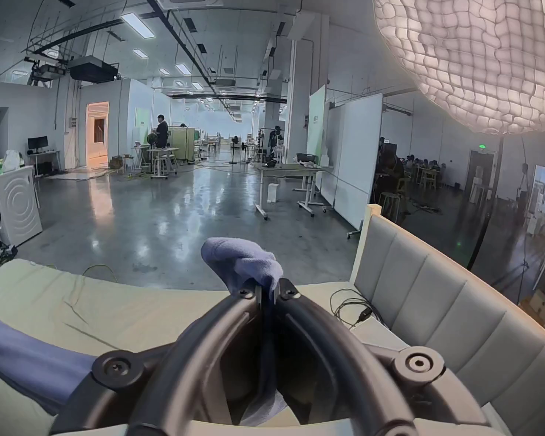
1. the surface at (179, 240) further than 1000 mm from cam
Yes
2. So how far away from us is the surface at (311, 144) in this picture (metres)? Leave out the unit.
3.854
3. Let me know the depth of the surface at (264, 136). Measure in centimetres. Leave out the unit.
621.5
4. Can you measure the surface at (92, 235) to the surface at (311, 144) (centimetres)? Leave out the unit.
386.8
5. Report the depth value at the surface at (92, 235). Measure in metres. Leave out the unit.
1.919
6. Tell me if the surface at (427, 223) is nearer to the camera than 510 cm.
Yes
